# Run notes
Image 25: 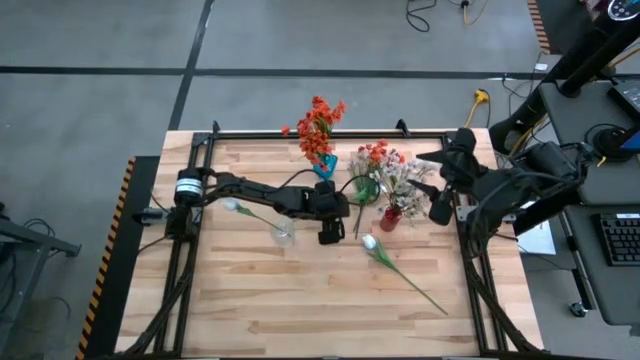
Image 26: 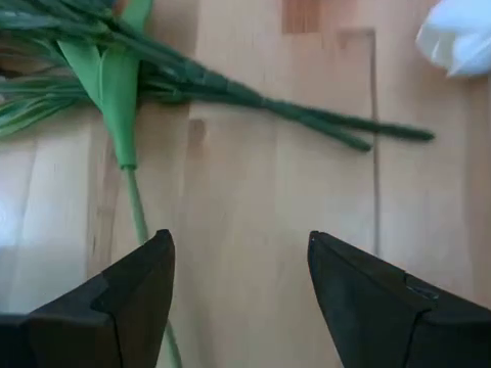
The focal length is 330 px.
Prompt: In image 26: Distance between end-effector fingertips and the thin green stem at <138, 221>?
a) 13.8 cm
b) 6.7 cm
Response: b

